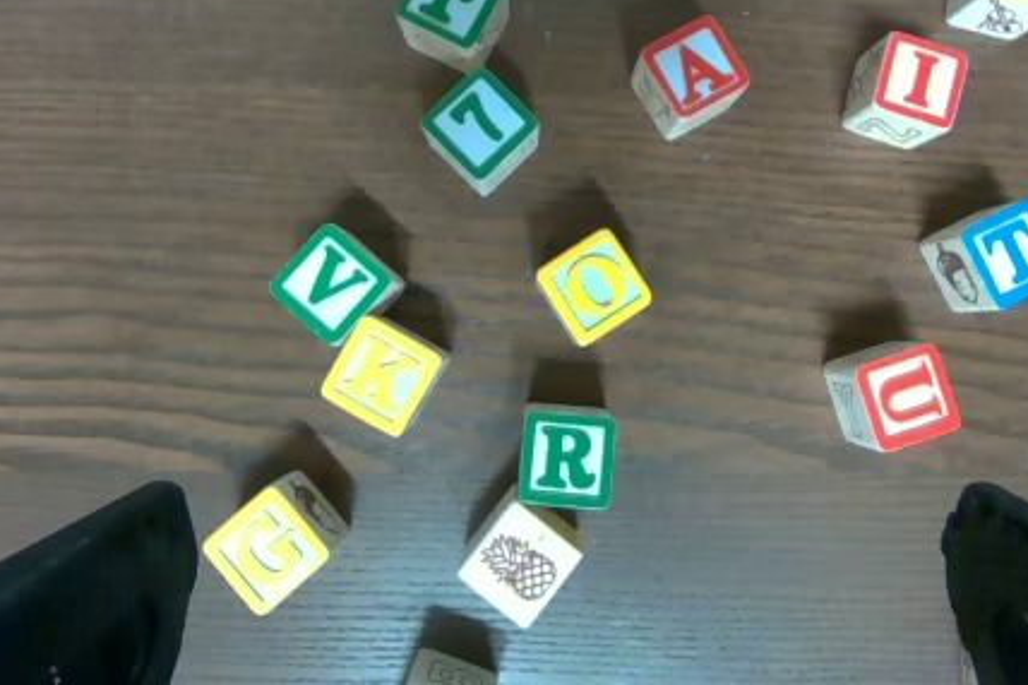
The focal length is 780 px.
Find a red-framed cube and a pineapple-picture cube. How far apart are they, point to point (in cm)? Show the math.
Red-framed cube: at (688, 75), depth ≈ 26.9 cm
Pineapple-picture cube: at (527, 544), depth ≈ 25.0 cm
Gap in the image plane ≈ 16.4 cm
Depth gap = 26.9 − 25.0 = 1.9 cm
Straight-line distance = √(gap in the image plane² + depth gap²) = √(16.4² + 1.9²) = 16.5 cm
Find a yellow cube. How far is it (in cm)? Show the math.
Position in the image: (592, 284)
Edges: (555, 313), (629, 264)
Size in the image = √((629 − 555)² + (313 − 264)²) = 89 px
Real size ≈ 3.0 cm
Distance from the camera = focal length × real size ÷ size in the image = 780 × 3.0 ÷ 89 = 26.3 cm
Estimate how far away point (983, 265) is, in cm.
26.7
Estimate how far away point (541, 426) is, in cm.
25.4
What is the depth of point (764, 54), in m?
0.302
